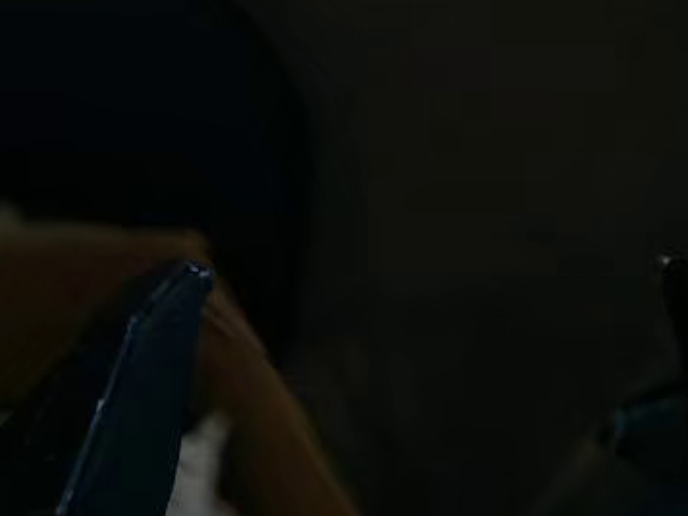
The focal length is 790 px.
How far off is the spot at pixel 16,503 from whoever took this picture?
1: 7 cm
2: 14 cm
1
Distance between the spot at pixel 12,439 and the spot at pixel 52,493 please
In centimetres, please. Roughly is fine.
1 cm.
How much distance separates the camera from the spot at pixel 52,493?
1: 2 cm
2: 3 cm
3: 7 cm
3
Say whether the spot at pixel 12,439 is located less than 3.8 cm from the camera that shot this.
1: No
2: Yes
1
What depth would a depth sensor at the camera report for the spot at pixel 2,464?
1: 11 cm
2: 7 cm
2
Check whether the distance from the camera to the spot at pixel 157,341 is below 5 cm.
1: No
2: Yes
1
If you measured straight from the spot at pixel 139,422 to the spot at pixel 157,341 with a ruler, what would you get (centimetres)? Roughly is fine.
1 cm.
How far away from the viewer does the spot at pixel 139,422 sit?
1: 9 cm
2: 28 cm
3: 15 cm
1
